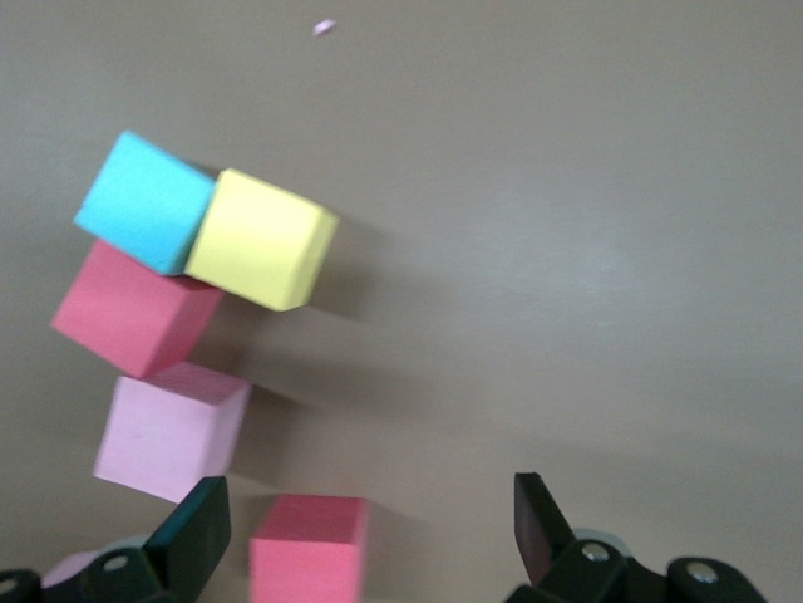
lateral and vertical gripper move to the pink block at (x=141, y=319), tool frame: 137 mm to the left / 38 mm up.
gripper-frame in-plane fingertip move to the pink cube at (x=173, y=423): 121 mm to the left / 22 mm down.
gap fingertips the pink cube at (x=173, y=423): 166 mm.
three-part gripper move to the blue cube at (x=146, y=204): 130 mm to the left / 102 mm up / 115 mm forward.
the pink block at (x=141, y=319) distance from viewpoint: 272 mm.
